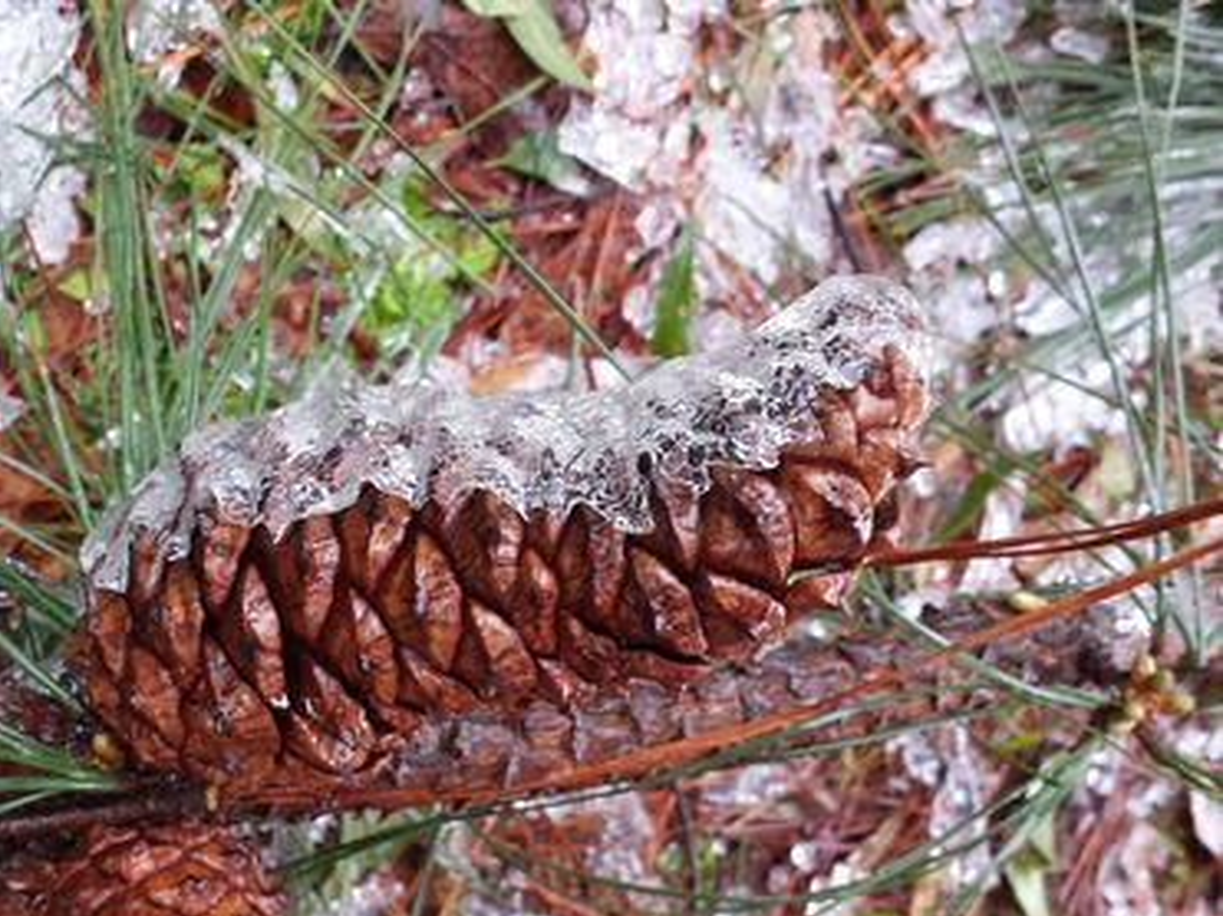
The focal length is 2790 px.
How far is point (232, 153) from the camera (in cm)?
53.4
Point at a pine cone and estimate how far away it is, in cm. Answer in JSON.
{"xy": [496, 551], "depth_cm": 38.5}
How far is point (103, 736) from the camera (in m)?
0.431
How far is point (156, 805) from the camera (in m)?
0.436
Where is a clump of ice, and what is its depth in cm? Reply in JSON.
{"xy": [519, 436], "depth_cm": 39.4}
